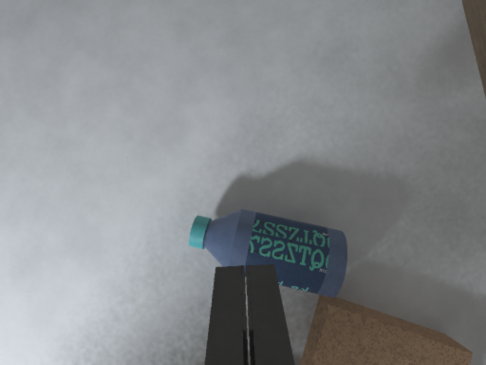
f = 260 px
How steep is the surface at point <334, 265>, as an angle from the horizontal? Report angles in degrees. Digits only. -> 4
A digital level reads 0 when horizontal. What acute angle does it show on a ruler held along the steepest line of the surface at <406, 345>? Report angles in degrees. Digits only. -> 0
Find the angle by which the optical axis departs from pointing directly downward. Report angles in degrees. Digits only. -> 6
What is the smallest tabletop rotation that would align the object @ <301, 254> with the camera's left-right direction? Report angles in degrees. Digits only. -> 12
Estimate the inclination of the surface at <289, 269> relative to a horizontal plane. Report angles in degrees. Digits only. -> 19
